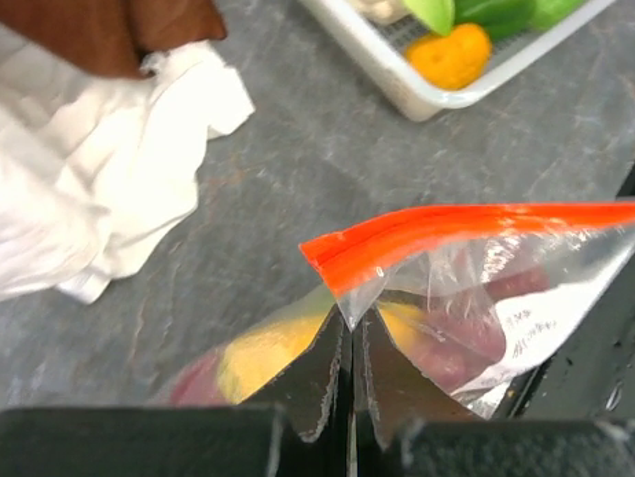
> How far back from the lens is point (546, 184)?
50.6 centimeters.
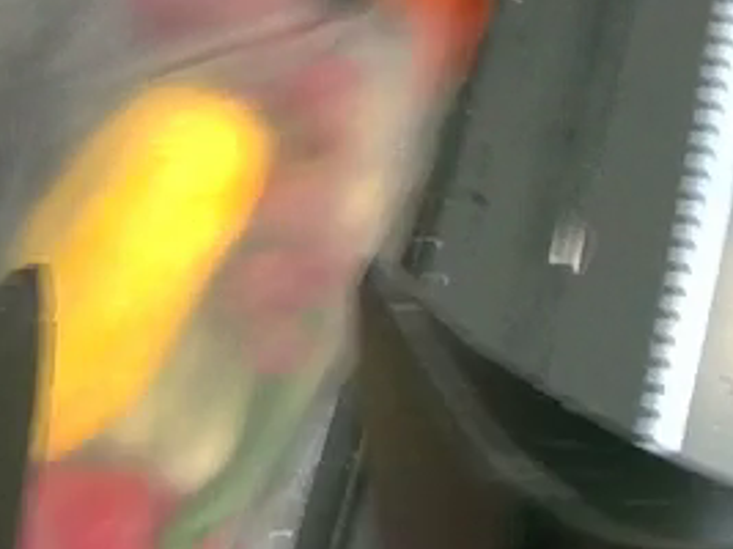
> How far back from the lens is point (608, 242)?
48.1 centimeters.
